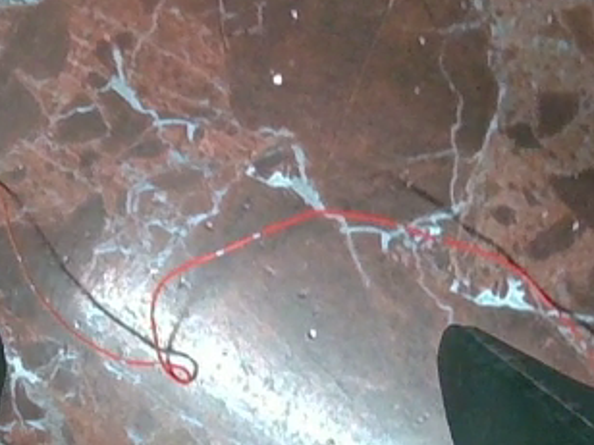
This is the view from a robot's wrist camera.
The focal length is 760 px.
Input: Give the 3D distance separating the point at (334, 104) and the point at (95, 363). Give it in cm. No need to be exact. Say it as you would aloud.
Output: Fifteen centimetres.
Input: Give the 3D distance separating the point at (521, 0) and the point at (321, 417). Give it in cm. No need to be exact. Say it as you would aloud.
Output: Seventeen centimetres.
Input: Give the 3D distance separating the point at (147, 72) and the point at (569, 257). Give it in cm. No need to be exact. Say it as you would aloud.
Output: Seventeen centimetres.
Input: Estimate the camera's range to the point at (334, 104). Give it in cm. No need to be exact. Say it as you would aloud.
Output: Twenty-nine centimetres.
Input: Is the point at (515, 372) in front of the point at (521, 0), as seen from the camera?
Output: Yes.
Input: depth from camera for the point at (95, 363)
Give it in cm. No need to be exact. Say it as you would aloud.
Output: Thirty-two centimetres.
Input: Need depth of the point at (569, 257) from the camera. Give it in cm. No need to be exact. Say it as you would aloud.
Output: Twenty-seven centimetres.
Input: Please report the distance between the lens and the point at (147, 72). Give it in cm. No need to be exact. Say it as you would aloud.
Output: Thirty-one centimetres.
